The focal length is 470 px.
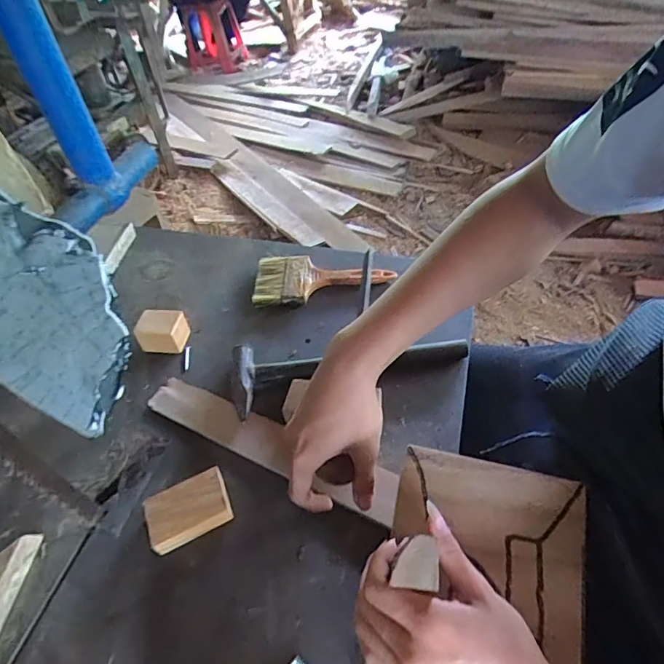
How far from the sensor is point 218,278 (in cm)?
65.3

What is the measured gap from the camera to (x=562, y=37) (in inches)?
75.08

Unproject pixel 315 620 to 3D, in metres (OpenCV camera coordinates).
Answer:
(-0.013, 0.233, 0.379)

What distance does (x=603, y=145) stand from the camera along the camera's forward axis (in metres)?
0.324

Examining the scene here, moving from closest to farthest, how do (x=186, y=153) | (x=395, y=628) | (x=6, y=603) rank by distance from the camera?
(x=395, y=628)
(x=6, y=603)
(x=186, y=153)

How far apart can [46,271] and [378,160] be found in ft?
7.068

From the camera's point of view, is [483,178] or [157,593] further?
[483,178]

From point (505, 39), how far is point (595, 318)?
3.914 feet

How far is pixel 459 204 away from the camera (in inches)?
81.51

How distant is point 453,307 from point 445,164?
6.752 ft

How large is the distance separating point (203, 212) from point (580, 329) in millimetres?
1619

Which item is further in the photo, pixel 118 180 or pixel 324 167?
pixel 324 167

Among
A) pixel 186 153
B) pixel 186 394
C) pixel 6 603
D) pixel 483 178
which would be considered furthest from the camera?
pixel 186 153

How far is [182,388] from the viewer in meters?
0.544

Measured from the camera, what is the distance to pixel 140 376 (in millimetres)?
557

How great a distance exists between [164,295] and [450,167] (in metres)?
1.917

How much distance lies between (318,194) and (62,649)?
1.981 meters

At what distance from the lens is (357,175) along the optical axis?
221.3cm

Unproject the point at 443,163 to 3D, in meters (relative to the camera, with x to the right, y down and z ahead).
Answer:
(0.539, -0.813, 2.262)

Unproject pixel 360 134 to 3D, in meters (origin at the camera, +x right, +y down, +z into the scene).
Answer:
(0.146, -1.029, 2.444)

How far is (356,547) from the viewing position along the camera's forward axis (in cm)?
40.9

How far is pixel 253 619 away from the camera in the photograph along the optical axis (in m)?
0.383

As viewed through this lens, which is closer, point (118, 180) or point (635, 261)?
point (118, 180)
